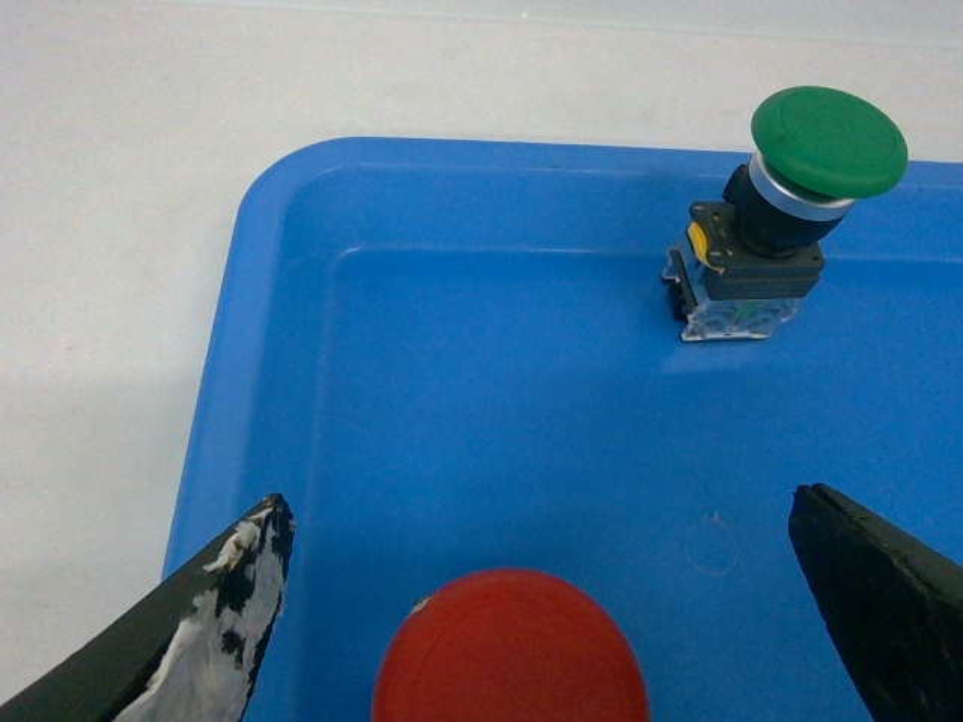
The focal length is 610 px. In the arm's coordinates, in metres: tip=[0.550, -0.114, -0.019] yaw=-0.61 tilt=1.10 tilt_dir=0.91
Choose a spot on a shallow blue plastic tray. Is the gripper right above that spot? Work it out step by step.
Shallow blue plastic tray: pixel (453, 376)
Going straight down, the gripper lands at: (505, 592)
Error right in the image ≈ -0.014 m
Error up in the image ≈ 0.064 m
Image right, in the arm's axes = (cos(yaw), sin(yaw)) = (cos(-0.61), sin(-0.61)) = (0.820, -0.573)
Image up, in the arm's axes = (-sin(yaw), cos(yaw)) = (0.573, 0.820)
Move = error right × image right + error up × image up = -0.014 × (0.820, -0.573) + 0.064 × (0.573, 0.820) = (0.025, 0.061) m
Target = tip + move = (0.550, -0.114) + (0.025, 0.061) = (0.575, -0.053) m
Distance to move = √(0.025² + 0.061²) = 0.066 m
Lined up (within 0.02 m)? 0.066 ≥ 0.02, so no
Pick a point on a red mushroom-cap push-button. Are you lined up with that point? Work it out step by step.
Red mushroom-cap push-button: pixel (509, 649)
Going straight down, the gripper lands at: (505, 592)
Error right in the image ≈ -0.008 m
Error up in the image ≈ -0.023 m
Image right, in the arm's axes = (cos(yaw), sin(yaw)) = (cos(-0.61), sin(-0.61)) = (0.820, -0.573)
Image up, in the arm's axes = (-sin(yaw), cos(yaw)) = (0.573, 0.820)
Move = error right × image right + error up × image up = -0.008 × (0.820, -0.573) + (-0.023) × (0.573, 0.820) = (-0.020, -0.014) m
Target = tip + move = (0.550, -0.114) + (-0.020, -0.014) = (0.530, -0.128) m
Distance to move = √((-0.020)² + (-0.014)²) = 0.024 m
Lined up (within 0.02 m)? 0.024 ≥ 0.02, so no
